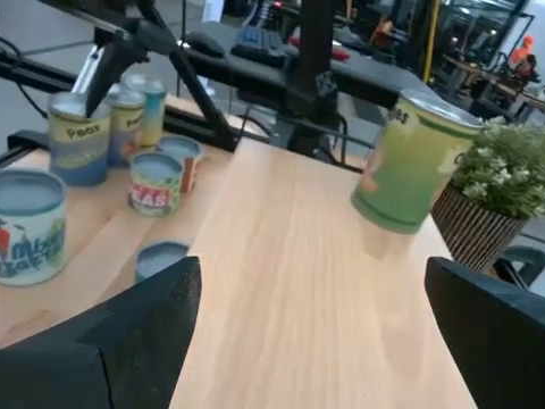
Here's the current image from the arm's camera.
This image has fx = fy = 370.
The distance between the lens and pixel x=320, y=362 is one hundred seventy-three millimetres.
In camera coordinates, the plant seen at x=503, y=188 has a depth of four hundred seventy-two millimetres.
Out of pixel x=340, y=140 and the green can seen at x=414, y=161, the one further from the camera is pixel x=340, y=140.
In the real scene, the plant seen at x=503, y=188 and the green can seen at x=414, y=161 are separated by two hundred seventy-three millimetres, point to point.
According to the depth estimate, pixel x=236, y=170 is three hundred six millimetres from the camera.
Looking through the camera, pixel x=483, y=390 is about eighty millimetres away.
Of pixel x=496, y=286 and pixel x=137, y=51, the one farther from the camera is pixel x=137, y=51.
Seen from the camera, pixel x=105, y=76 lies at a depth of three hundred thirty-five millimetres.
